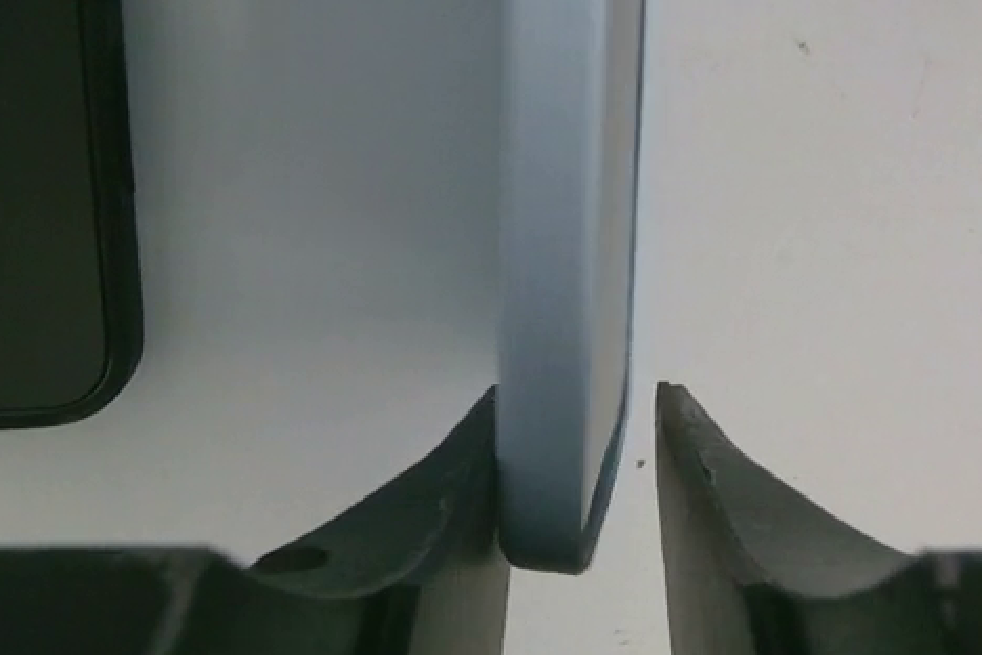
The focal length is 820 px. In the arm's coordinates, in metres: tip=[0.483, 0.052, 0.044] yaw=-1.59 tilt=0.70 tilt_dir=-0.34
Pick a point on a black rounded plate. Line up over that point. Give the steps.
Black rounded plate: pixel (5, 97)
Where the gripper would land: (559, 351)
Offset right in the image ≈ -0.089 m
Offset up in the image ≈ 0.053 m
Image right, in the arm's axes = (cos(yaw), sin(yaw)) = (cos(-1.59), sin(-1.59)) = (-0.019, -1.000)
Image up, in the arm's axes = (-sin(yaw), cos(yaw)) = (1.000, -0.019)
Move = offset right · image right + offset up · image up = -0.089 · (-0.019, -1.000) + 0.053 · (1.000, -0.019) = (0.055, 0.088) m
Goal = tip + move = (0.483, 0.052) + (0.055, 0.088) = (0.538, 0.140) m
Distance to move = √(0.055² + 0.088²) = 0.104 m
Lined up before moving (within 0.02 m)? 0.104 ≥ 0.02, so no
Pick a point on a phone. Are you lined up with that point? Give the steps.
Phone: pixel (571, 202)
Where the gripper would land: (559, 351)
Offset right in the image ≈ -0.014 m
Offset up in the image ≈ 0.040 m
Image right, in the arm's axes = (cos(yaw), sin(yaw)) = (cos(-1.59), sin(-1.59)) = (-0.019, -1.000)
Image up, in the arm's axes = (-sin(yaw), cos(yaw)) = (1.000, -0.019)
Move = offset right · image right + offset up · image up = -0.014 · (-0.019, -1.000) + 0.040 · (1.000, -0.019) = (0.040, 0.013) m
Goal = tip + move = (0.483, 0.052) + (0.040, 0.013) = (0.523, 0.065) m
Distance to move = √(0.040² + 0.013²) = 0.042 m
Lined up (within 0.02 m)? 0.042 ≥ 0.02, so no
